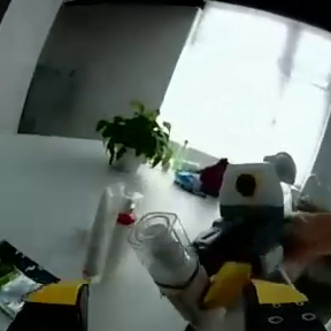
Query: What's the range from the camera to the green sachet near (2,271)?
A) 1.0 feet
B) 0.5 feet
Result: A
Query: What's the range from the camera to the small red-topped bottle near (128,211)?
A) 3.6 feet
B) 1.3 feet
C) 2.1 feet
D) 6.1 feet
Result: B
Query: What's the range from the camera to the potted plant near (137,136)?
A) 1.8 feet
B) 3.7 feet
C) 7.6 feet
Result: B
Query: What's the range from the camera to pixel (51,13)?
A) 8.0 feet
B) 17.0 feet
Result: A
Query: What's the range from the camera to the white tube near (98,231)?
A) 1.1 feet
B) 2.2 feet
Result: A
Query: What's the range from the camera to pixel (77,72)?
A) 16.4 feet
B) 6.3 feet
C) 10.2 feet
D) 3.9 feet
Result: C
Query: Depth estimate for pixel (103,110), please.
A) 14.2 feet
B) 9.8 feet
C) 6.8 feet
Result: B
